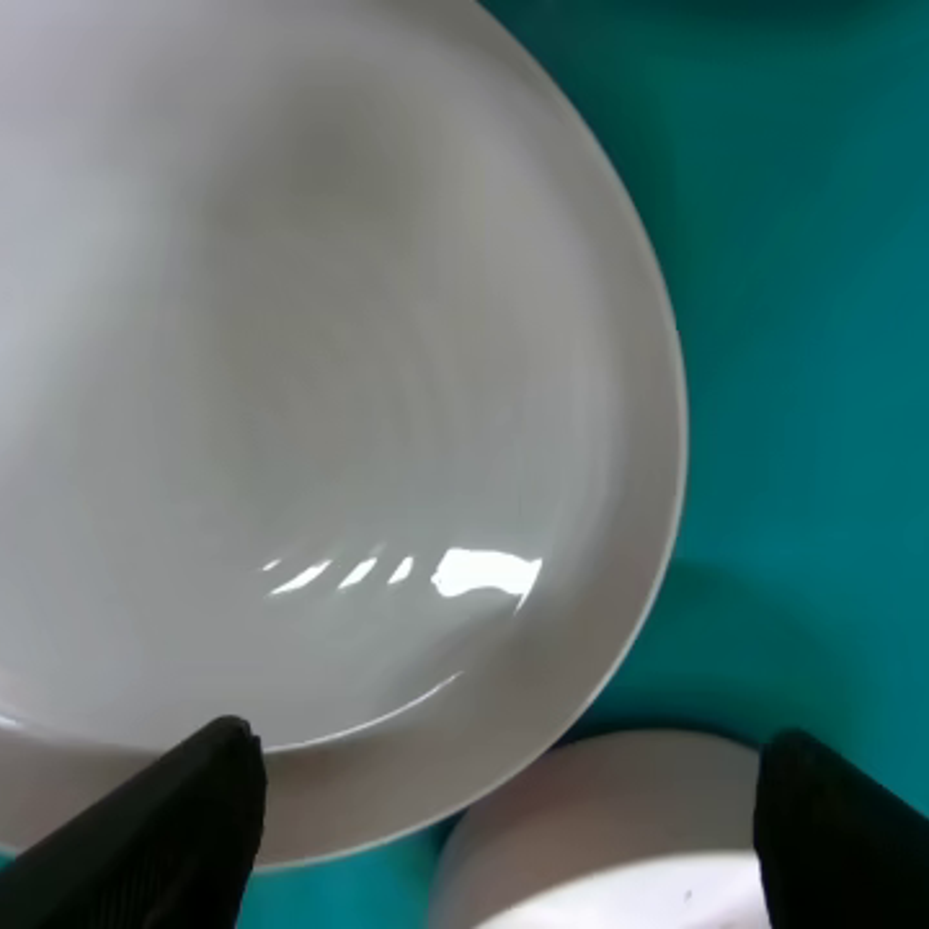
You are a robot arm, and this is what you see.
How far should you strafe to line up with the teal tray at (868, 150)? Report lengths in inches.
Close to 2.5 inches to the right.
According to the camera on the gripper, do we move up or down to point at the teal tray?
Direction: up.
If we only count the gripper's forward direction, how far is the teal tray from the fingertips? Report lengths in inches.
Looks like 3.4 inches.
